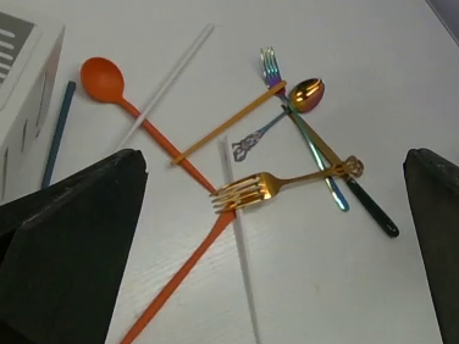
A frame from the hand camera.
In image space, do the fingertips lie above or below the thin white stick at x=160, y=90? The fingertips appear below the thin white stick at x=160, y=90 in the image.
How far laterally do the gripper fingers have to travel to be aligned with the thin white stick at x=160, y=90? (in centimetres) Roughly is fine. Just about 13 cm to the left.
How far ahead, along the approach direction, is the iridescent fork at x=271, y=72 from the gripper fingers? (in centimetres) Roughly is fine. 30 cm along the approach axis.
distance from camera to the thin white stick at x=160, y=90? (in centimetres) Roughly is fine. The camera is 48 cm from the thin white stick at x=160, y=90.
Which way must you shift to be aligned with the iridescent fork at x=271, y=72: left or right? Left, that's it.
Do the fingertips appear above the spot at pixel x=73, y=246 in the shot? Yes.
